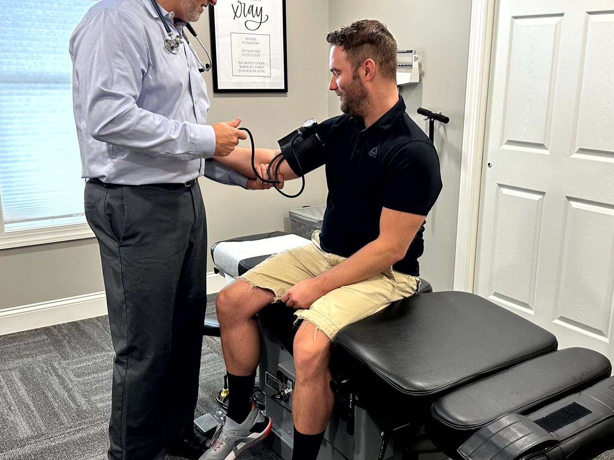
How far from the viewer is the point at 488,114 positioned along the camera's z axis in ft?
9.49

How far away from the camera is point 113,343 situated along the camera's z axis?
1713 millimetres

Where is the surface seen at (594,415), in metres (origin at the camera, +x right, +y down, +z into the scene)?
(0.59, 0.38, 1.24)

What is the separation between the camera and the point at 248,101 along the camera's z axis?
3.59m

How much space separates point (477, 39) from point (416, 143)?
4.38 ft

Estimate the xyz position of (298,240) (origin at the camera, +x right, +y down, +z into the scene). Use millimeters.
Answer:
(-34, 48, 2813)

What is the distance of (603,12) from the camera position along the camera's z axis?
2.35m

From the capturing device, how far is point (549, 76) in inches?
102

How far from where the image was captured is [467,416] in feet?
4.17

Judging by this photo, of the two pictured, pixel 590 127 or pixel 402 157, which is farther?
pixel 590 127

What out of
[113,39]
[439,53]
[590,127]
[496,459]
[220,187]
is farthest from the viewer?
[220,187]

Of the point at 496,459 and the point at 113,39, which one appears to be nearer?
the point at 496,459

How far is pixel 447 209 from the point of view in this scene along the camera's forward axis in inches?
123

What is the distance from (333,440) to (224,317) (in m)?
0.50

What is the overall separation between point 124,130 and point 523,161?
182cm

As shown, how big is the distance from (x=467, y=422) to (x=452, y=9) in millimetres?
2251

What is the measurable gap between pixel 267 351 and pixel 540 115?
1541 mm

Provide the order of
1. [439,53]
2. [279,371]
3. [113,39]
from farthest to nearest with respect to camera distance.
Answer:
[439,53], [279,371], [113,39]

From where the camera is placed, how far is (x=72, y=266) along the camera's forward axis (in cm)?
329

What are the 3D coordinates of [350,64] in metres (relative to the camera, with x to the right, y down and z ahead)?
(0.12, -0.47, 1.79)

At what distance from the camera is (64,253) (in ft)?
10.7

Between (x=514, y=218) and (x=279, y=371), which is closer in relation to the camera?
(x=279, y=371)

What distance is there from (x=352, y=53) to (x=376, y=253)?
0.57m
